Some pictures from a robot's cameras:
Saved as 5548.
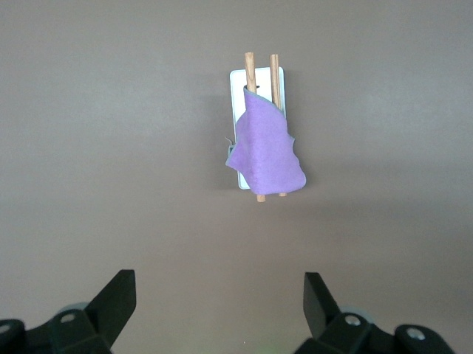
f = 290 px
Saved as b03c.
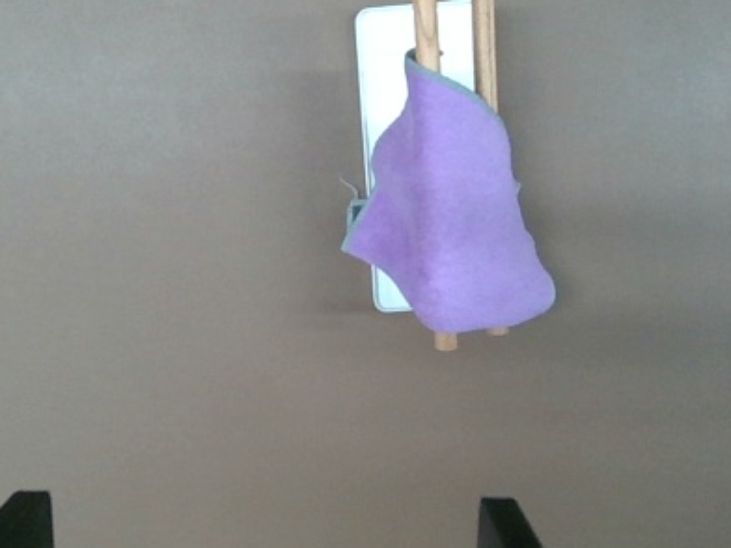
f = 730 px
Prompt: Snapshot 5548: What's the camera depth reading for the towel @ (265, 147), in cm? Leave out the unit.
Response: 46

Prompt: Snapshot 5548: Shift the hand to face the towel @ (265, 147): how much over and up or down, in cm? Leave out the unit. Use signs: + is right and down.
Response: (+5, -9)

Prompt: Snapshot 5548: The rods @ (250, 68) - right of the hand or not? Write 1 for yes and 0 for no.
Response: 1

